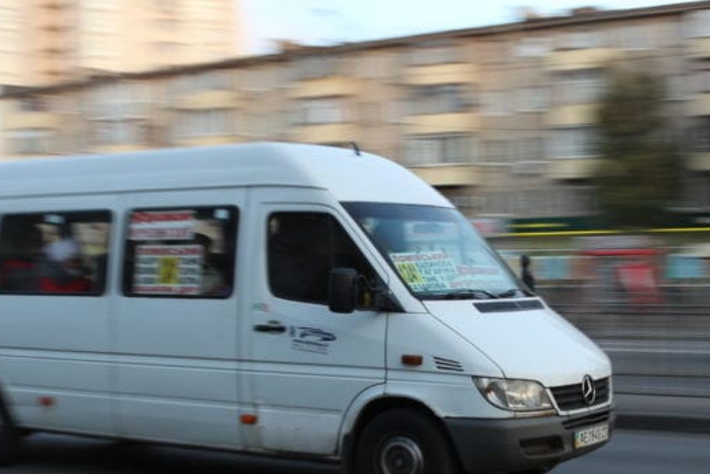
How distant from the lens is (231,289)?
8738mm

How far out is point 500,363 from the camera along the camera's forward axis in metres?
7.63

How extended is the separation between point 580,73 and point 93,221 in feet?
161

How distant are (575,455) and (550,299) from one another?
7.12m

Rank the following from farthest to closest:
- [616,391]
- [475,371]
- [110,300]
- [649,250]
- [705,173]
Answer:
1. [705,173]
2. [649,250]
3. [616,391]
4. [110,300]
5. [475,371]

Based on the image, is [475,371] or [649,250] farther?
[649,250]

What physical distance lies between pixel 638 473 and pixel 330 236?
325cm

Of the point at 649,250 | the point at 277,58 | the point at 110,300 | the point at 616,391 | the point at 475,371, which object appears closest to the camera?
the point at 475,371

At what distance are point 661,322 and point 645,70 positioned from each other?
40.3m

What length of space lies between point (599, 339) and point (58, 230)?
6.82 m

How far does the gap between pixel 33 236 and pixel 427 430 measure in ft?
12.8

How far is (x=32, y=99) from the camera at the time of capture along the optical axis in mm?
79403

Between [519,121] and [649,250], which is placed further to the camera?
[519,121]

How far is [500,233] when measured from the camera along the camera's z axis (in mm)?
50613

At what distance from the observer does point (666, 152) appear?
170ft

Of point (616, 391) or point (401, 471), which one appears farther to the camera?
point (616, 391)

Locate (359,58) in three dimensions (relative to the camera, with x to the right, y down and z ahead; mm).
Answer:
(249, -8795, 63141)

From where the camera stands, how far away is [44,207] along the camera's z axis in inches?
394

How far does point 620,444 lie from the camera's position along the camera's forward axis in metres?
11.6

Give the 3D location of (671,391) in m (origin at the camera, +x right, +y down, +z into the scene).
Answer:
(3.50, 1.69, 13.59)

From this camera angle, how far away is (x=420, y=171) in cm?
6004

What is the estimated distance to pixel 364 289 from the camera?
8.07 meters

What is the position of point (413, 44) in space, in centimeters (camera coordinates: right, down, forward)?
(288, -922, 6134)
